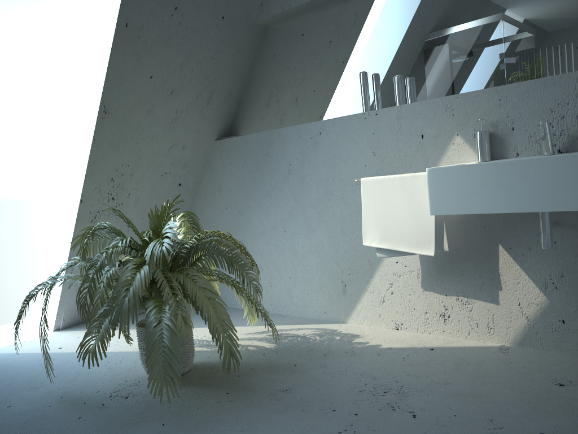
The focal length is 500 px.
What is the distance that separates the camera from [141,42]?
8.94 feet

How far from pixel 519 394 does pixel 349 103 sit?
5.83ft

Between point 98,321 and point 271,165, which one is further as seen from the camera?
point 271,165

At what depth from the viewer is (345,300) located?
3017 mm

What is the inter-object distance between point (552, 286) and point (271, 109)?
1.99 m

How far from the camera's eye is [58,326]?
3.60 metres

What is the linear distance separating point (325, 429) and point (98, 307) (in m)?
1.11

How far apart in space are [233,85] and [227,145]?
1.34 feet

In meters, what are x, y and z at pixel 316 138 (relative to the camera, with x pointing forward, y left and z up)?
(3.00, -0.16, 0.47)

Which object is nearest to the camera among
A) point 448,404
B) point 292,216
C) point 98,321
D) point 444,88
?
point 448,404

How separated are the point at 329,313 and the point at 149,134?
1.59 meters

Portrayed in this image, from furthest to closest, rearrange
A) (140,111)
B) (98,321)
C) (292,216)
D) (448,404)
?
(292,216)
(140,111)
(98,321)
(448,404)

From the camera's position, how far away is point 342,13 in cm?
290

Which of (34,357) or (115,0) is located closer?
(115,0)

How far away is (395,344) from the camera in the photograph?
2.59 metres

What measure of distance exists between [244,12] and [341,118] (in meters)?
0.94

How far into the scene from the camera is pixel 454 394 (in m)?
1.98

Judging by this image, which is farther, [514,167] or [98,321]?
[98,321]

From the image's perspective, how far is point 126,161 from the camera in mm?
3134

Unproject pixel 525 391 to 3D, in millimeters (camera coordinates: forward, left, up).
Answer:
(1939, -915, -675)

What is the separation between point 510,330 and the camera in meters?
2.40

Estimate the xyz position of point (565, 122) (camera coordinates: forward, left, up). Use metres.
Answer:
(2.13, -1.18, 0.40)

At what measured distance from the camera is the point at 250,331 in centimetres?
308
